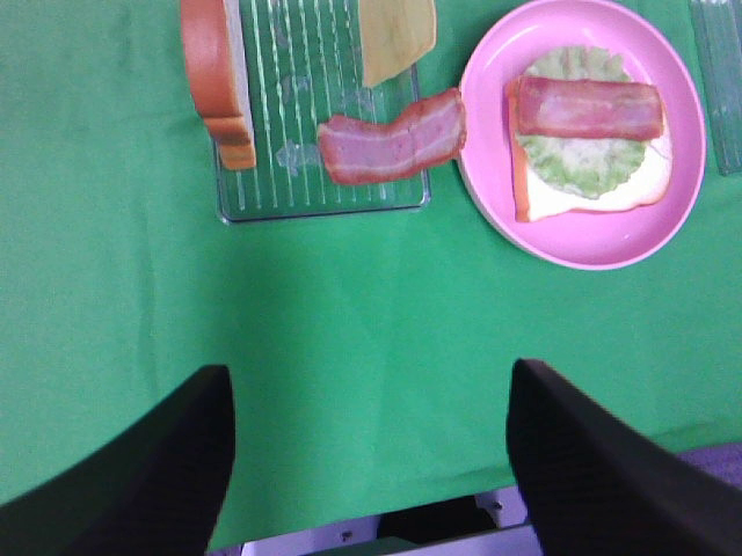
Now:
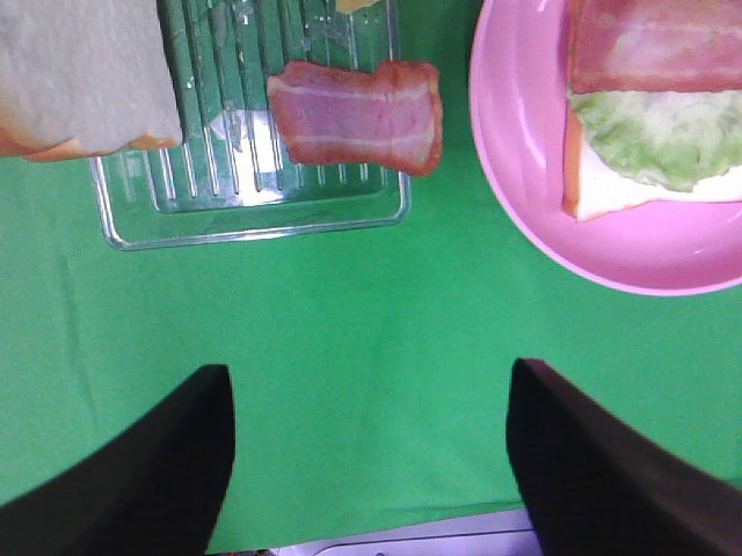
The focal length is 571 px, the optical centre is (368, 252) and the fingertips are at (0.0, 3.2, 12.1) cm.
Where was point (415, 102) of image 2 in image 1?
[441, 117]
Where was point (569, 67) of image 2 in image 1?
[515, 121]
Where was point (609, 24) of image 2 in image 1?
[536, 95]
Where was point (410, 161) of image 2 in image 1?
[438, 155]
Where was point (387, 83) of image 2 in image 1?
[412, 117]
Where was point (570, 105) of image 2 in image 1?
[518, 144]
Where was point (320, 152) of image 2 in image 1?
[353, 176]
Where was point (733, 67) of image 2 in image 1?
[608, 125]
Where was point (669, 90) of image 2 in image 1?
[574, 137]
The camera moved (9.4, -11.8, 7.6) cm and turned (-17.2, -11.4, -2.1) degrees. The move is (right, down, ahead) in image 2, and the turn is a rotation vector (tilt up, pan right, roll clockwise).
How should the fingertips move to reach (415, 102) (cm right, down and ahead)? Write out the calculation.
Match in image 1: (441, 117)
Lens distortion: small
Corrected for the turn = (441, 117) rotated by (17.2, 11.4, 2.1) degrees = (590, -92)
Parallax in y = -92 - 102 = -194 px
Pixels from centre = -92 - 252 = -344 px
Depth = (focal length * move down - pixels from centre * move ahead) / parallax = (571 * (-11.8) - (-344) * 7.6) / (-194) = (-6737.8 - (-2614.4)) / (-194) = -4123.4 / (-194) = 21.3 cm
Right of the camera = (x - centre x) * depth / focal length = (415 - 368) * 21.3 / 571 = 1.8 cm
Down from the camera = (y - centre y) * depth / focal length = (102 - 252) * 21.3 / 571 = -5.6 cm
Offset = (right, down, depth) - fingertips = (1.8, -5.6, 21.3) - (0.0, 3.2, 12.1) = (1.8, -8.8, 9.2) cm
Is that point where the fingertips would close? no
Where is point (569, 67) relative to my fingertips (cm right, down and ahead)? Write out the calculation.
Match in image 1: (515, 121)
Lens distortion: small
Corrected for the turn = (515, 121) rotated by (17.2, 11.4, 2.1) degrees = (684, -91)
Parallax in y = -91 - 67 = -158 px
Pixels from centre = -91 - 252 = -343 px
Depth = (focal length * move down - pixels from centre * move ahead) / parallax = (571 * (-11.8) - (-343) * 7.6) / (-158) = (-6737.8 - (-2606.8)) / (-158) = -4131 / (-158) = 26.1 cm
Right of the camera = (x - centre x) * depth / focal length = (569 - 368) * 26.1 / 571 = 9.2 cm
Down from the camera = (y - centre y) * depth / focal length = (67 - 252) * 26.1 / 571 = -8.5 cm
Offset = (right, down, depth) - fingertips = (9.2, -8.5, 26.1) - (0.0, 3.2, 12.1) = (9.2, -11.7, 14.0) cm
Is that point where the fingertips would close? no
